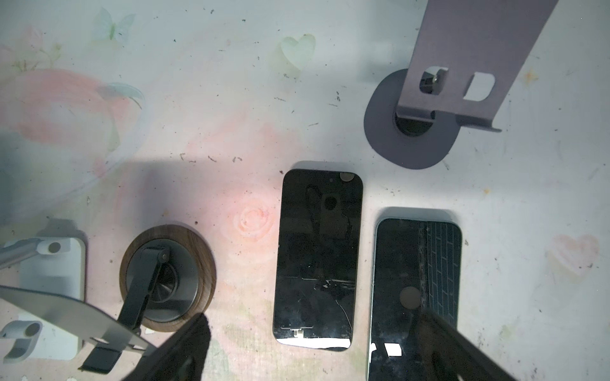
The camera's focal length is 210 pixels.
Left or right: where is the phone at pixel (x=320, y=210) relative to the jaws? Right.
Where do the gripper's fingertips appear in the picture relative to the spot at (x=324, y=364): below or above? Above.
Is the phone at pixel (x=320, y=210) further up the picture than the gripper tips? Yes.
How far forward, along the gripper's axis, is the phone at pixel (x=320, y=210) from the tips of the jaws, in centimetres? Approximately 10.6 cm.
